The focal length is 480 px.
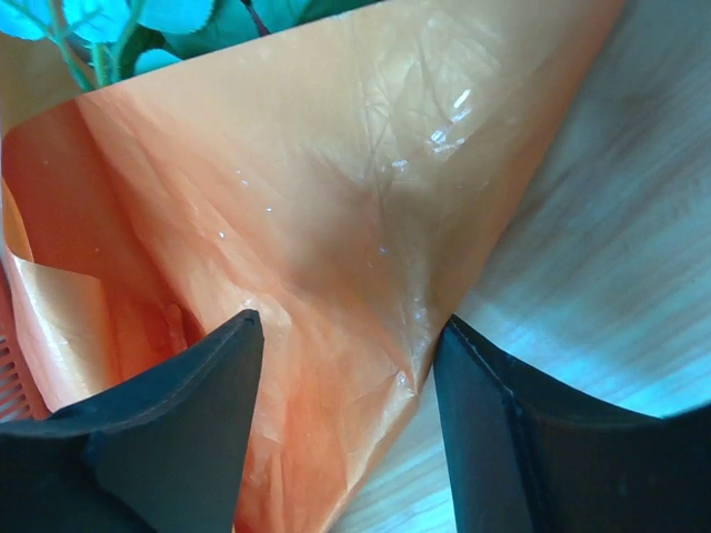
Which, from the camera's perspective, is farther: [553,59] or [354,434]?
[354,434]

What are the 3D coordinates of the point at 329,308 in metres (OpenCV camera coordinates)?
(-0.009, 0.014, 0.160)

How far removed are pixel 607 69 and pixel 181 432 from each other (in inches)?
4.87

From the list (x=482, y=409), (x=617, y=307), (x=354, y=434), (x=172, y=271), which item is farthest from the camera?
(x=172, y=271)

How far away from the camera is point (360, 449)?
0.173 metres

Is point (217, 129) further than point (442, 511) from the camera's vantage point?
No

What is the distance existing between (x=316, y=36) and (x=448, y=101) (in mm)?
38

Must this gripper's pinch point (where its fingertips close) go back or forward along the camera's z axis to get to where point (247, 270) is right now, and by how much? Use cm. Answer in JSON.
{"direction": "forward", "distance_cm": 2.5}

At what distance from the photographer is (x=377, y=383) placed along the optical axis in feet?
0.531

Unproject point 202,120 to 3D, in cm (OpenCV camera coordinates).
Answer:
(-4.7, -4.5, 14.5)

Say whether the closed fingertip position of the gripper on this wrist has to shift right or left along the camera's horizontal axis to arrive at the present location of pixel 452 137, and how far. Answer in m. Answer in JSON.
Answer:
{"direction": "right", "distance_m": 0.034}

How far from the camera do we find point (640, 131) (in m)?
0.116

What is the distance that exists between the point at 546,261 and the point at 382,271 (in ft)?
0.158

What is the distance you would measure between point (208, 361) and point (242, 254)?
0.246 feet

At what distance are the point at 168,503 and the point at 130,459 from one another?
0.017 meters

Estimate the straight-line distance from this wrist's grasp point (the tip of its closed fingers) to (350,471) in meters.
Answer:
0.066

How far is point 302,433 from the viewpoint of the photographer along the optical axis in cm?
18.8

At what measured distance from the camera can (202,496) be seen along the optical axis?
9.0cm

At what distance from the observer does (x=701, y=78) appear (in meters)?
0.106

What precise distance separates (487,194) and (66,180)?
160mm

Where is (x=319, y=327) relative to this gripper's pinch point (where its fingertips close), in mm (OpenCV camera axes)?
(-4, 4, 16)

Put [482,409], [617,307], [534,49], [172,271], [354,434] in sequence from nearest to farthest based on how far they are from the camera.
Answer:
[482,409] → [534,49] → [617,307] → [354,434] → [172,271]

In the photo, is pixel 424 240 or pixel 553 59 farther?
pixel 424 240

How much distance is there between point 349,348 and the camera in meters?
0.162

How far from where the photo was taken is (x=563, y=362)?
0.486 ft

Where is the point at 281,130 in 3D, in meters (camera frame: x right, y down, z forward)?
(-0.021, -0.039, 0.137)

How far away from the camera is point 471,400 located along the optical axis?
0.328ft
